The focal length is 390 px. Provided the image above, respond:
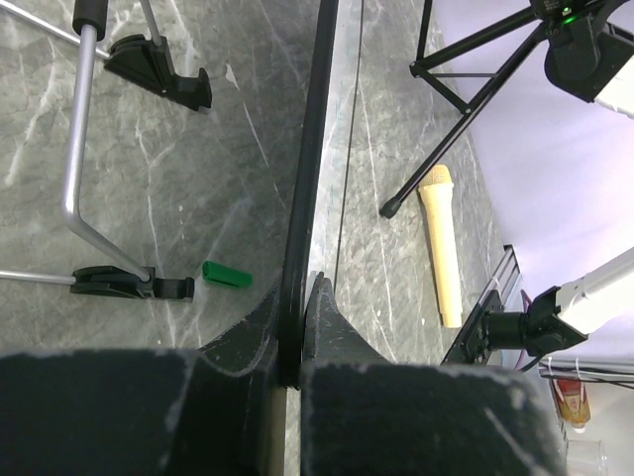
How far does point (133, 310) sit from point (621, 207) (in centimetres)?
87.4

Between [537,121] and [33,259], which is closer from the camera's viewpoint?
[33,259]

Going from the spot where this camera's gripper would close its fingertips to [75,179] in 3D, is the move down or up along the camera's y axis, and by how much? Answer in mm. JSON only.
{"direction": "up", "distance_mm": 37}

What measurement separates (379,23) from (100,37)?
52.9 cm

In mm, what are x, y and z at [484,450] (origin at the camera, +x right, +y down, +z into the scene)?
(13, 16, 29)

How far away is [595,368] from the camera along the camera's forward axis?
83.8cm

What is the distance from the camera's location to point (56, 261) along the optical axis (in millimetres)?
221

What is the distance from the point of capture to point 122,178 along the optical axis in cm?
25.6

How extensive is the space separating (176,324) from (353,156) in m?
0.287

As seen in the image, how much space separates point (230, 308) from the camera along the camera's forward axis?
0.304 metres

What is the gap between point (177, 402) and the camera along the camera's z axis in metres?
0.032

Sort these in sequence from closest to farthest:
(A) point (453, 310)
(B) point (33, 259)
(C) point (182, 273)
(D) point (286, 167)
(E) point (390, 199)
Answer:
(B) point (33, 259) → (C) point (182, 273) → (D) point (286, 167) → (E) point (390, 199) → (A) point (453, 310)

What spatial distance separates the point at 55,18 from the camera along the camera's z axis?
0.241m

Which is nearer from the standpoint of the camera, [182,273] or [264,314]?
[264,314]

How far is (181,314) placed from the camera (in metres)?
0.273

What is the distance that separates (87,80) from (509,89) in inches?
32.75

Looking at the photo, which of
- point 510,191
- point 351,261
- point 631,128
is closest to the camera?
point 351,261

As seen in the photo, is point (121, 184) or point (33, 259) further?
point (121, 184)

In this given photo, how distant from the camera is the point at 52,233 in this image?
22.2 centimetres

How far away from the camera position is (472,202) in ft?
2.442

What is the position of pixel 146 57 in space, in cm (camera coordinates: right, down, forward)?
(-11.0, -11.9, 25.0)

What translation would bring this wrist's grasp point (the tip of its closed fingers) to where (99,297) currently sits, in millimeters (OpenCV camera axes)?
(-126, 17, 86)

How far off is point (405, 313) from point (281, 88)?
0.308 m

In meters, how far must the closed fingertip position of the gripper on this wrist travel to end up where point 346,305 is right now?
0.268

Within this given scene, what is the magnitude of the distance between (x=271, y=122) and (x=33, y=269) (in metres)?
0.233

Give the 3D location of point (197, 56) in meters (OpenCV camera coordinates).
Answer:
(-0.097, -0.152, 0.318)

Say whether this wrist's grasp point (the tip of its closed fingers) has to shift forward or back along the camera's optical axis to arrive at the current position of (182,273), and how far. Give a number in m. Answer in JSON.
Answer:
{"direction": "forward", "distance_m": 0.130}
